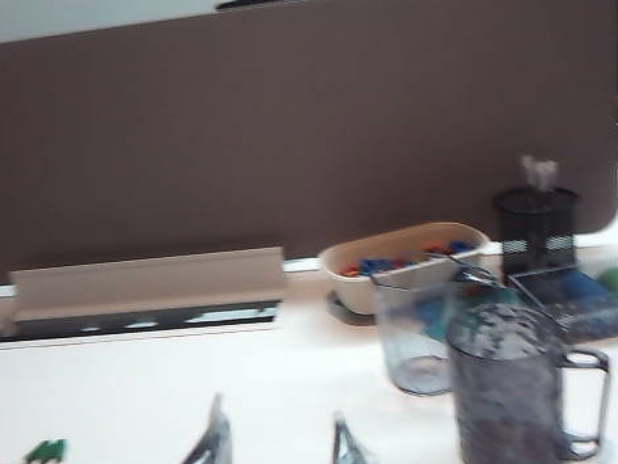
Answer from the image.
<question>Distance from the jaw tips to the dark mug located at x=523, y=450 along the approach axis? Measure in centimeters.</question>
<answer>Around 18.6 cm.</answer>
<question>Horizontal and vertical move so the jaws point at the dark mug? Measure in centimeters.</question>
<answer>12.8 cm to the right and 26.2 cm down.</answer>
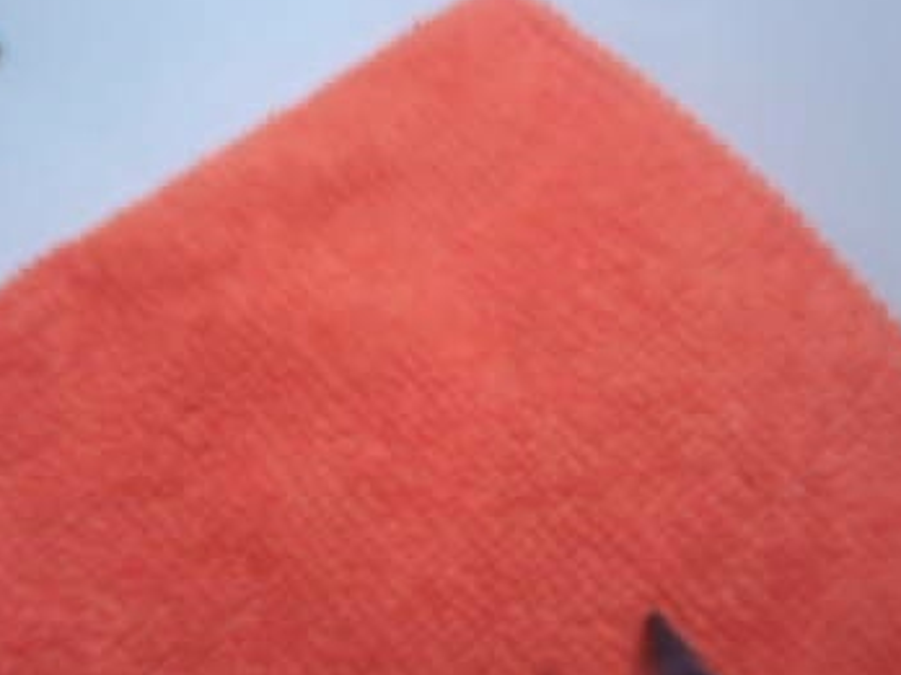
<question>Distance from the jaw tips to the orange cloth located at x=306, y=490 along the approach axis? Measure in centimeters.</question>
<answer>Around 3.9 cm.</answer>
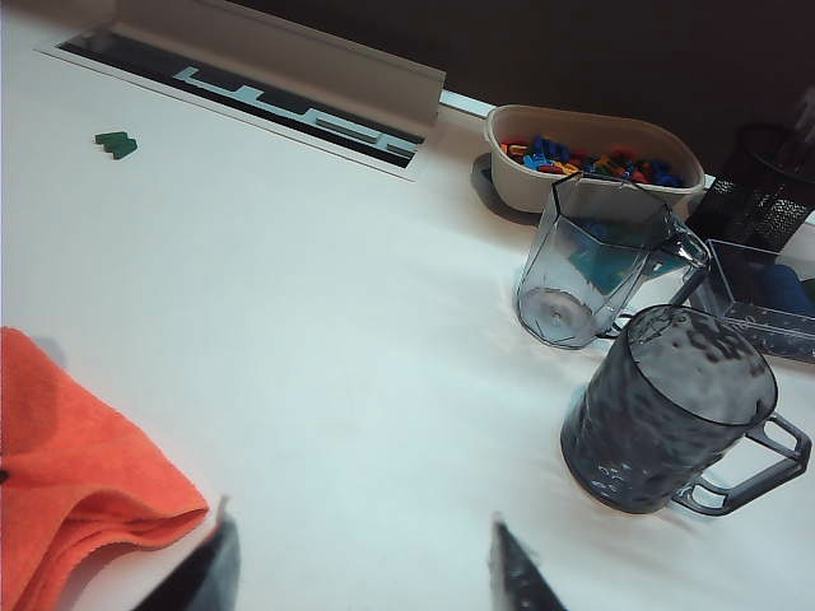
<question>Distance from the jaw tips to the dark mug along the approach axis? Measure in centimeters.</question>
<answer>Around 20.9 cm.</answer>
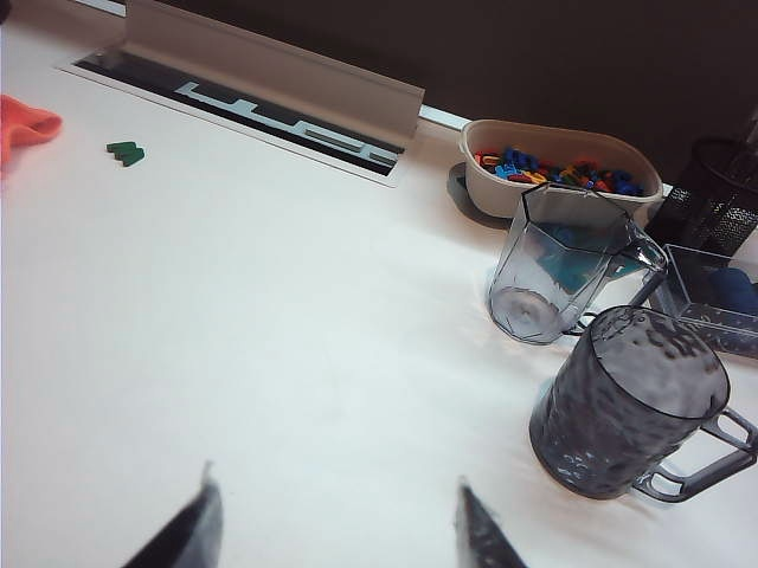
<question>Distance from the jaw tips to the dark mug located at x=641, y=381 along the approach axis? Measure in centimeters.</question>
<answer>Around 20.2 cm.</answer>
